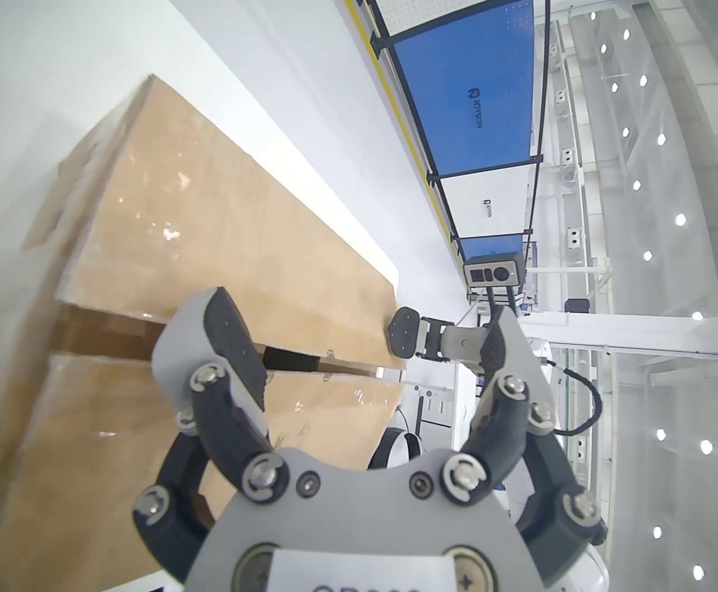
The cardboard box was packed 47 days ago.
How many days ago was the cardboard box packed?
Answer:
47 days
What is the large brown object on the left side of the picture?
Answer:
a cardboard box
Compute the depth of the spot at (363, 132) in camera coordinates. Use centimetres. Leave out the unit.
Answer:
186.7
Who's closer to the camera, the spot at (192, 65) or the box at (185, 223)?
Answer:
box at (185, 223)
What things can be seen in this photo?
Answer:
cardboard box, robot grippers, blue and white panels, ceiling lights
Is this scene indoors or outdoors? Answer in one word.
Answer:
indoors
camera distance: the spot at (111, 274) less than the spot at (640, 200)?
Answer:
Yes
